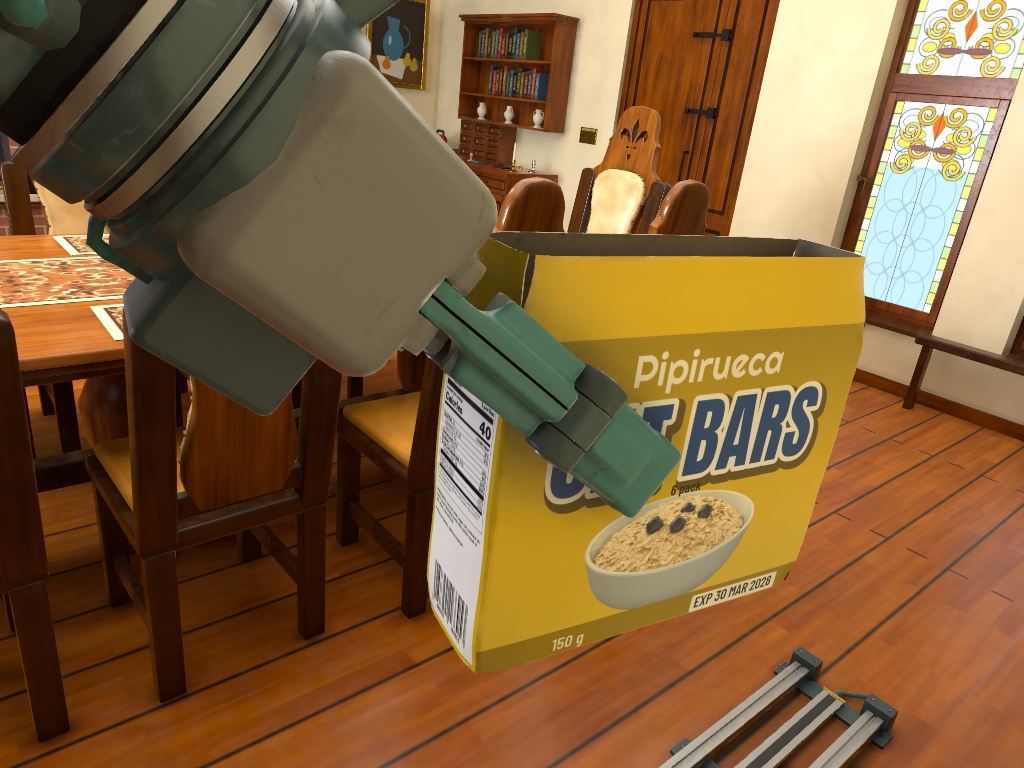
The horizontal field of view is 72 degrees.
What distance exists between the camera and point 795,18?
13.986ft

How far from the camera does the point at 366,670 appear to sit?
178.9cm

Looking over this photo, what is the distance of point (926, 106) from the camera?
154.75 inches

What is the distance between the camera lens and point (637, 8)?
514.9 cm

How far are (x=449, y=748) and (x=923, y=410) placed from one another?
347.3 centimetres

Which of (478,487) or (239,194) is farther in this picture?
(478,487)

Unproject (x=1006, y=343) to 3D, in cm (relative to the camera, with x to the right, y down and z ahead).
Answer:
(258.2, -21.1, 371.3)

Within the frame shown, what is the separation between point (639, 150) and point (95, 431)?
244.0 centimetres

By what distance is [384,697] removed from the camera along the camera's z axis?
171.6cm

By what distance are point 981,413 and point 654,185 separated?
7.432ft

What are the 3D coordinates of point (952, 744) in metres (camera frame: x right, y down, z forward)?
(1.095, 0.896, 1.767)

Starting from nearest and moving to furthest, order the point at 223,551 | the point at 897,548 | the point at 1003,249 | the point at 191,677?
1. the point at 191,677
2. the point at 223,551
3. the point at 897,548
4. the point at 1003,249

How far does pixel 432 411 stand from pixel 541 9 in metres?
5.203

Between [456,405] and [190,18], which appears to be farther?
[456,405]

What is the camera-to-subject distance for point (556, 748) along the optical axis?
1.633 m

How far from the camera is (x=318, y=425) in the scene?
1.605 metres

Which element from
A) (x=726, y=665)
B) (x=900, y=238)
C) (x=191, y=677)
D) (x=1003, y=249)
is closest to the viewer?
(x=191, y=677)

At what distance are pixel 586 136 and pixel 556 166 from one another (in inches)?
16.38

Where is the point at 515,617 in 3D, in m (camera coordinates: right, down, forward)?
(0.001, 0.074, 0.226)

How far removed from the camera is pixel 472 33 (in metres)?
6.309

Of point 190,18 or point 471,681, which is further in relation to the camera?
point 471,681

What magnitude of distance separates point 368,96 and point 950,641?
2.552 meters

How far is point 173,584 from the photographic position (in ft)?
5.057
